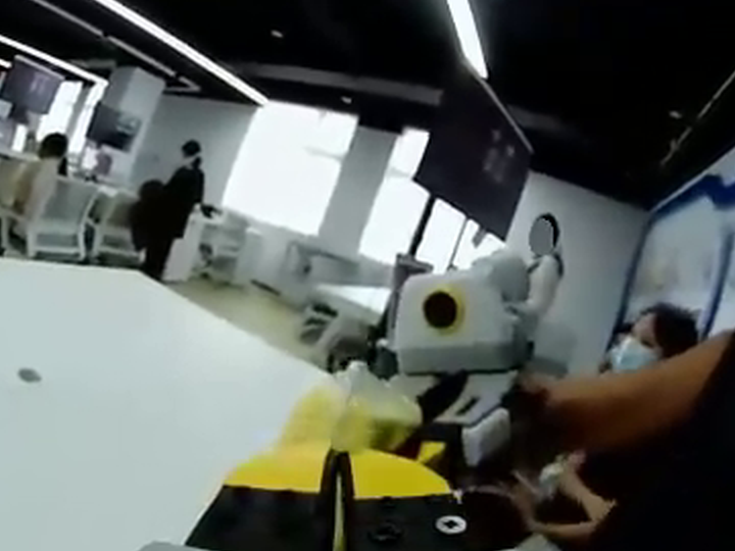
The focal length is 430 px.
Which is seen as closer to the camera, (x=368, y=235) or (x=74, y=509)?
(x=74, y=509)

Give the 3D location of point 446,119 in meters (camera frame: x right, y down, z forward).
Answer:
(0.188, -0.360, 0.952)

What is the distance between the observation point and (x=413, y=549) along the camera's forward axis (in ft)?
0.221

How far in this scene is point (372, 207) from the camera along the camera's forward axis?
463.1 centimetres

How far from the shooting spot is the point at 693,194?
253.1cm

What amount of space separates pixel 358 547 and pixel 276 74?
4.800 meters

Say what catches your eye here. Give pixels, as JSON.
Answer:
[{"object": "bagged block", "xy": [356, 417]}]

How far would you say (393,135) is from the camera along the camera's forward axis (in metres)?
4.681

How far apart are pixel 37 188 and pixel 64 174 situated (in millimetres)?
209

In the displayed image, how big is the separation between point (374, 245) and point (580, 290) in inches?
84.90

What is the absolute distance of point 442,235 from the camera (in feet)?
13.259

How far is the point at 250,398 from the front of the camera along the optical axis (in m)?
0.755

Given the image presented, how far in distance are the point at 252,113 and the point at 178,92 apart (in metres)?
1.422

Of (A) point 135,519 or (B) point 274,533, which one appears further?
(A) point 135,519

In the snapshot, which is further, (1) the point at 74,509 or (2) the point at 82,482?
(2) the point at 82,482

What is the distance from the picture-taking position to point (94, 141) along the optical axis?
2.933 meters

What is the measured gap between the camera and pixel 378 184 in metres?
4.651

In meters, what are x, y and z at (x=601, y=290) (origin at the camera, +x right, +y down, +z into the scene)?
(2.197, 0.183, 3.645)
